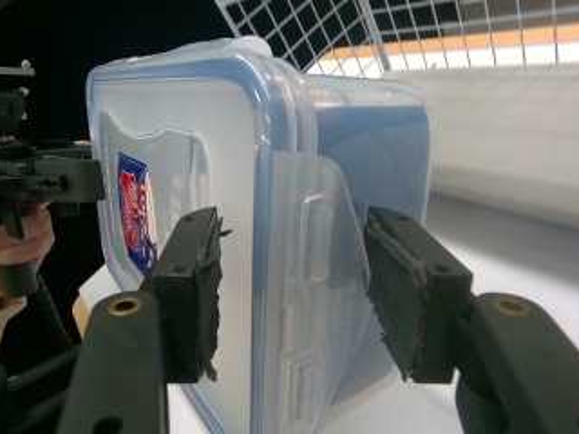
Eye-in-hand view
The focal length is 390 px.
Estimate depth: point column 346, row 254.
around 10.1 cm
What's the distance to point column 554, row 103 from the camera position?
around 33.4 cm
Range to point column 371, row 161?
around 10.5 cm
